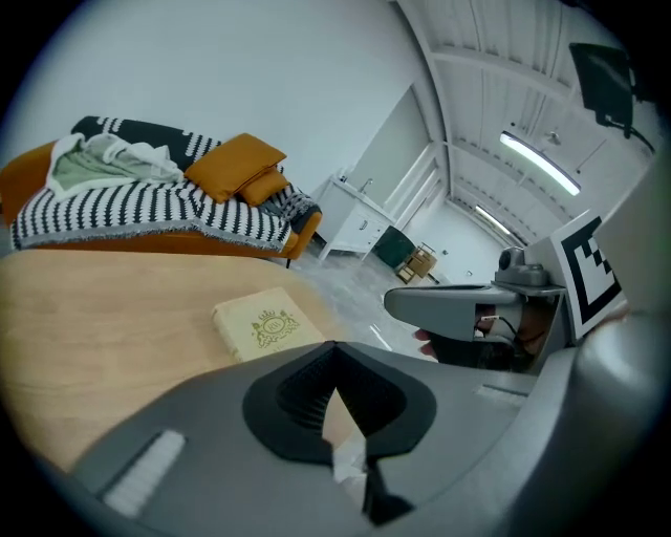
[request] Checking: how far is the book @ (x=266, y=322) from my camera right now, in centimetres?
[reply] Looks like 26.3 centimetres.
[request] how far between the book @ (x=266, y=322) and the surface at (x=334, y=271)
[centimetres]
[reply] approx 138.8 centimetres
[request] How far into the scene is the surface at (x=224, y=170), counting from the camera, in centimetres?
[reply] That's 68.3 centimetres.
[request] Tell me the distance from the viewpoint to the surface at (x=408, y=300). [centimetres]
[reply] Roughly 10.8 centimetres from the viewpoint.
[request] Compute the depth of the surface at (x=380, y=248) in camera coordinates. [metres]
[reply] About 3.007 metres from the camera.
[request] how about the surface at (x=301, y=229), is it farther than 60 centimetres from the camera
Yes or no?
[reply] Yes.
